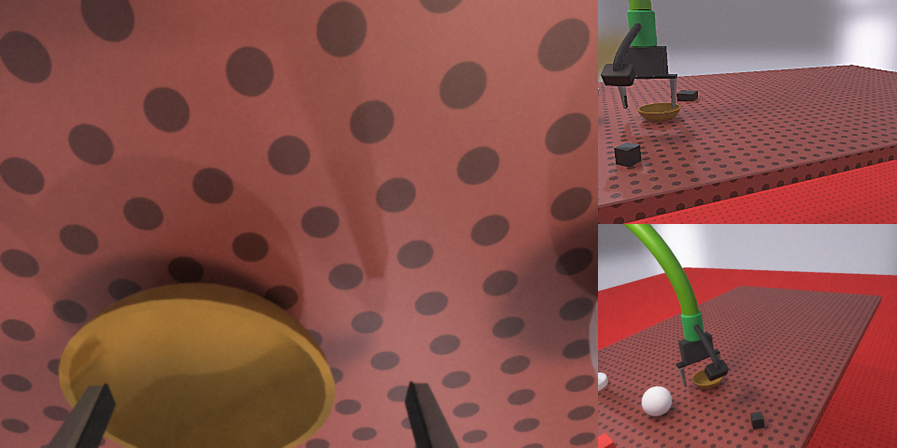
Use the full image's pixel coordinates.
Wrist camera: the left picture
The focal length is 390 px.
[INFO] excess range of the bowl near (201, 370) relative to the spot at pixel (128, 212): 1.3 inches
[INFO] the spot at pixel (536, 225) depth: 4.7 inches
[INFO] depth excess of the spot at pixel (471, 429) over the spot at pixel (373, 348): 1.3 inches
